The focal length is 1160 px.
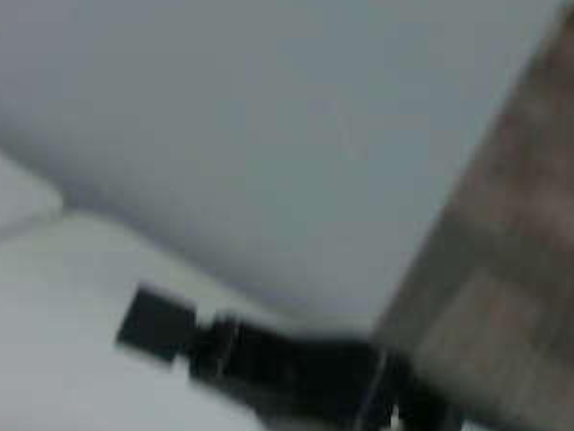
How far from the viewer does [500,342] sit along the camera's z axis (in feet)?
9.001

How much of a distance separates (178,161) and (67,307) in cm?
16.3

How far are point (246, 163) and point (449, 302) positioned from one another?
2173 mm

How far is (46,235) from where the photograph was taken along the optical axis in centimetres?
66.5

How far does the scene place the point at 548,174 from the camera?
462.8 cm

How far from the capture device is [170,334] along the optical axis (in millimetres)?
468

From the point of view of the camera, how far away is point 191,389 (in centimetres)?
57.9

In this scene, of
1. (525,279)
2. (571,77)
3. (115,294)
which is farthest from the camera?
(571,77)

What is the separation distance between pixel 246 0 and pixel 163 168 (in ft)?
0.395

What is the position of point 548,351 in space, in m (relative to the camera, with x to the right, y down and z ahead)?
(0.622, 0.326, 2.822)

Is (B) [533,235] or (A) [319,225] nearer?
(A) [319,225]

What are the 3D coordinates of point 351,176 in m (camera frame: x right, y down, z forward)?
(0.039, -0.024, 0.703)

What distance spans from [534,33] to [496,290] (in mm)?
2471

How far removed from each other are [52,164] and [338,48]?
20.9cm

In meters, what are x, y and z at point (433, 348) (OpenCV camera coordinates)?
(0.318, 0.288, 2.550)

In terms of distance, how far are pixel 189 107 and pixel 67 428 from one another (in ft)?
0.900

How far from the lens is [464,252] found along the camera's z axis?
128.04 inches

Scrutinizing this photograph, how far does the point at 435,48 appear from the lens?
0.673m

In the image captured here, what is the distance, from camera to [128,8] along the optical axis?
0.721m

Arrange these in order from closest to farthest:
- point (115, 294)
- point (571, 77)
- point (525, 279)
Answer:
point (115, 294) < point (525, 279) < point (571, 77)

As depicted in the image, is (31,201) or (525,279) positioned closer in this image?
(31,201)

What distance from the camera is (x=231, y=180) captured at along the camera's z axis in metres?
0.725
